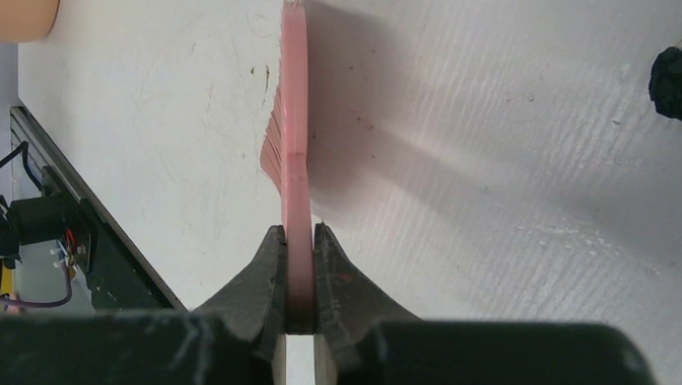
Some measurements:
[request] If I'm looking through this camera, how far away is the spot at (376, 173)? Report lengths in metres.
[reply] Roughly 0.242 metres from the viewpoint.
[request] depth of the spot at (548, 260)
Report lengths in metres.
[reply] Depth: 0.191 metres.
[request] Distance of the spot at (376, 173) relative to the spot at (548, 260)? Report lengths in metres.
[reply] The distance is about 0.093 metres.
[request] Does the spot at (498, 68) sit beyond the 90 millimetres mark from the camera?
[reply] yep
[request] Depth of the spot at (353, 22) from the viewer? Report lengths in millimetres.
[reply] Roughly 238 millimetres from the viewpoint.
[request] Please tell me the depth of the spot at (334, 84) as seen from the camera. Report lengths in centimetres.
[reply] Roughly 25.2 centimetres from the viewpoint.
